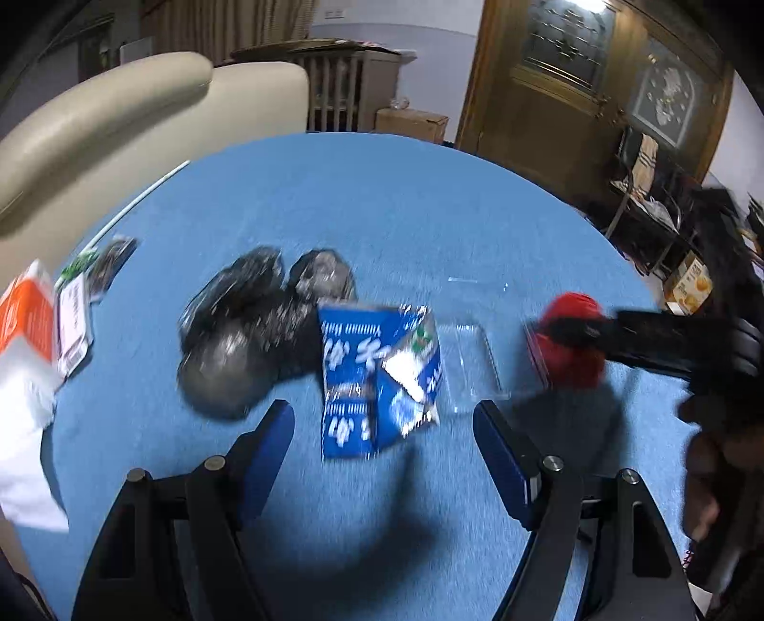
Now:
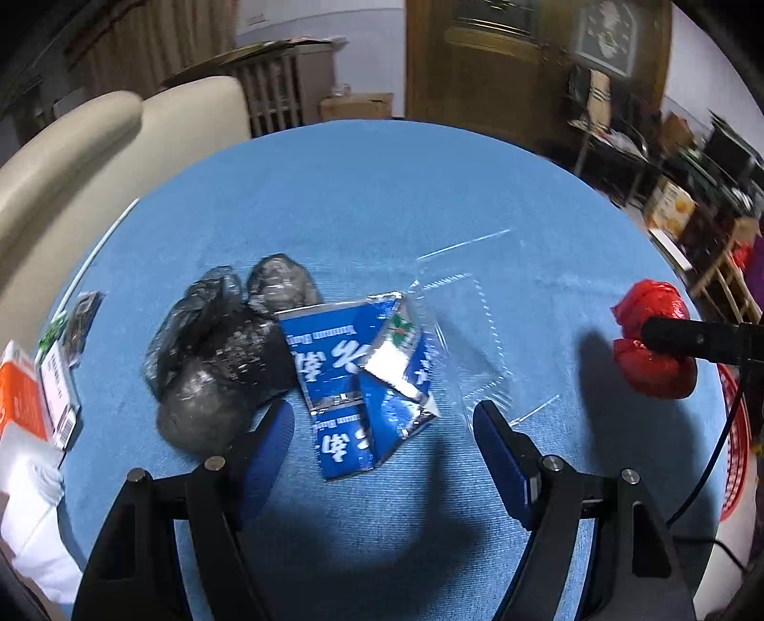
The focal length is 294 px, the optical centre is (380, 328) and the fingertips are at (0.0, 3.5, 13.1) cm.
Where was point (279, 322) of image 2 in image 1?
[317, 309]
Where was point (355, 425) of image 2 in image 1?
[362, 417]
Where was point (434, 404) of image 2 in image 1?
[436, 412]
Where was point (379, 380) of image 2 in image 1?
[393, 380]
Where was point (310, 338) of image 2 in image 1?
[341, 330]
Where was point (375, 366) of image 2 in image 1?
[392, 367]
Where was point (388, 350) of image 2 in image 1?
[406, 356]
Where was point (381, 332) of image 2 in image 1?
[404, 339]
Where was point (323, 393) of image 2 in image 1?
[339, 380]
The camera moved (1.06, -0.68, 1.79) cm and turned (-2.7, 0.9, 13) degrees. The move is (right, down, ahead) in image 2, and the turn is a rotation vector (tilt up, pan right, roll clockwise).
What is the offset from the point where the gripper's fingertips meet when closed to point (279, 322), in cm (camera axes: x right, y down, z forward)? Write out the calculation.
Same point in image 1: (317, 309)
Lens distortion: too large to triangulate
Depth ≈ 13.7 cm
Right of the camera ≈ -4.9 cm
Down from the camera ≈ -0.3 cm
From the fingertips = (right, down, depth) - fingertips = (-4.9, -0.3, 13.7) - (0.0, 3.5, 13.1) = (-4.9, -3.8, 0.6) cm
Would closing now pinch that exact spot? no
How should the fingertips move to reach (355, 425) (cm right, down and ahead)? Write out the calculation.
Same point in image 1: (362, 417)
Lens distortion: small
Without the rotation = (362, 417) rotated by (2.7, -0.9, -13) degrees = (376, 404)
Parallax in x = 376 - 355 = 21 px
Pixels from centre = 376 - 380 = -4 px
Depth = (focal length * move right - pixels from centre * move ahead) / parallax = (294 * 1.06 - (-4) * 1.79) / 21 = (311.64 - (-7.16)) / 21 = 318.8 / 21 = 15.2 cm
Right of the camera ≈ -1.3 cm
Down from the camera ≈ 5.3 cm
From the fingertips = (right, down, depth) - fingertips = (-1.3, 5.3, 15.2) - (0.0, 3.5, 13.1) = (-1.3, 1.8, 2.1) cm
Would closing now pinch that exact spot? no
